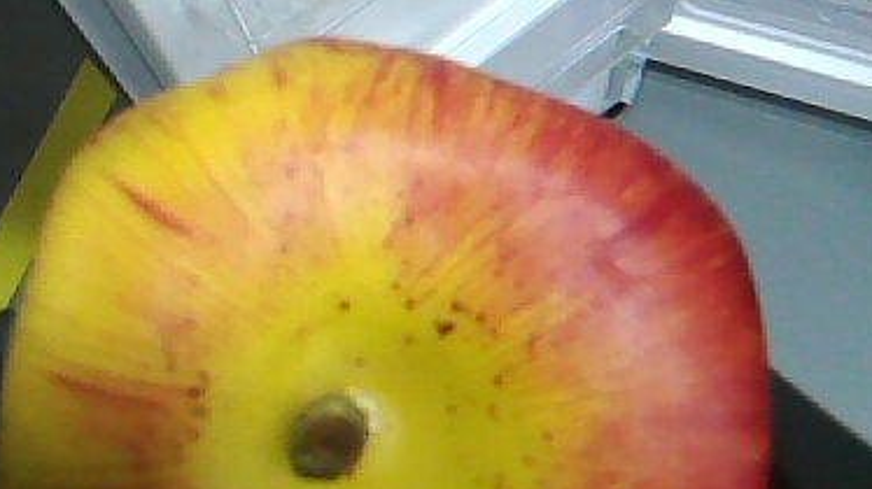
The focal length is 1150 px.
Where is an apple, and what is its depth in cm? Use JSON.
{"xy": [388, 380], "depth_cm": 8.6}
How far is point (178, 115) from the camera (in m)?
0.10
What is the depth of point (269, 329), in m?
0.08
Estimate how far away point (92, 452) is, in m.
0.08
